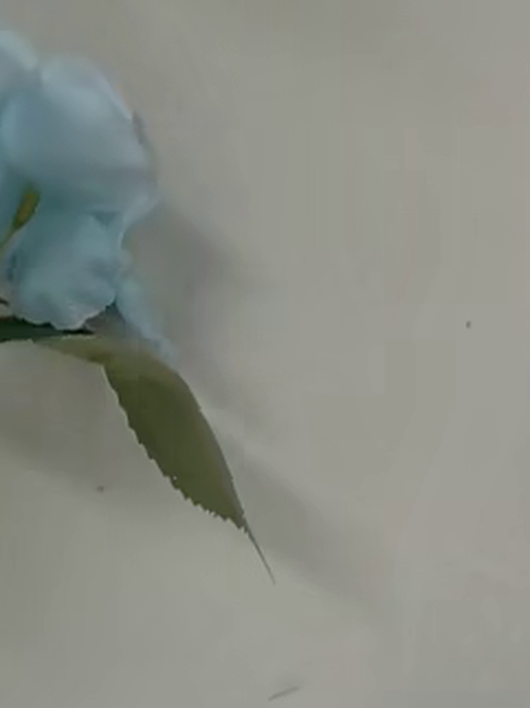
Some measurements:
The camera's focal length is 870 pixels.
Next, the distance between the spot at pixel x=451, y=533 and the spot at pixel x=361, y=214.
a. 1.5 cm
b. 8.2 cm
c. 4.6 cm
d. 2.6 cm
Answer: b. 8.2 cm
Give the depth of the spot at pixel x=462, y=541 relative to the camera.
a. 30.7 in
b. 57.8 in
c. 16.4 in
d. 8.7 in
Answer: d. 8.7 in
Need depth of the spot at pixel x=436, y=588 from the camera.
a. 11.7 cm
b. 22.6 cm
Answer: b. 22.6 cm
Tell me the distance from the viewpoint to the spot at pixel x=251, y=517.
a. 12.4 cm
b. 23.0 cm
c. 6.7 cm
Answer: b. 23.0 cm
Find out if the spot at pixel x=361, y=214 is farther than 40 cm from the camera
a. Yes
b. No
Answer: b. No
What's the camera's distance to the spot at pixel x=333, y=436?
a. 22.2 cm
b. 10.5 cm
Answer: a. 22.2 cm
